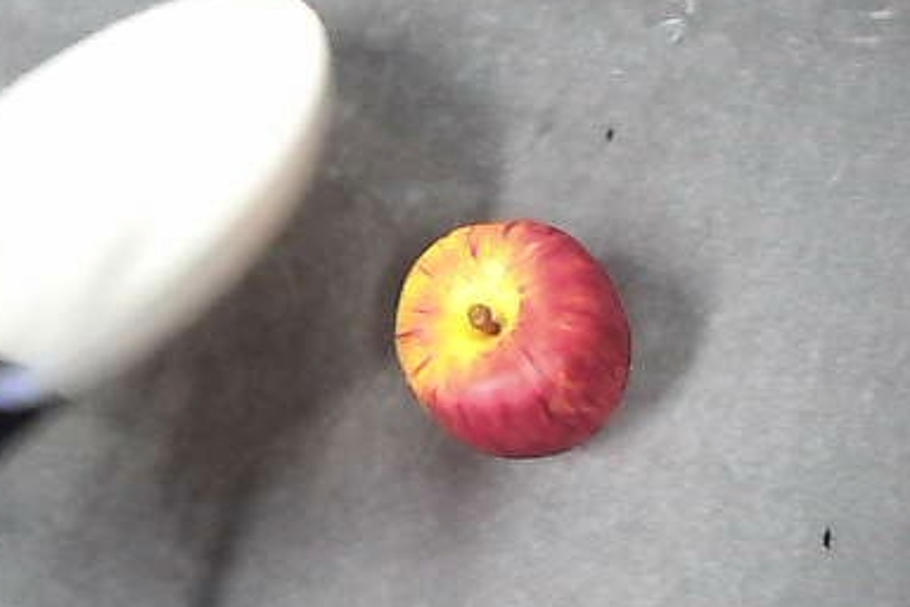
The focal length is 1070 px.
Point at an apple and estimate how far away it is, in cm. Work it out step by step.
Location: (515, 347)
Endpoints: (514, 221), (514, 456)
Size in pixels = 456 - 221 = 235 px
Real size ≈ 6.9 cm
Depth = focal length * real size / size in pixels = 1070 * 6.9 / 235 = 31.4 cm
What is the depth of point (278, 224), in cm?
32.0
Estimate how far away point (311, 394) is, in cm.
39.5
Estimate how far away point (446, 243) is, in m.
0.321
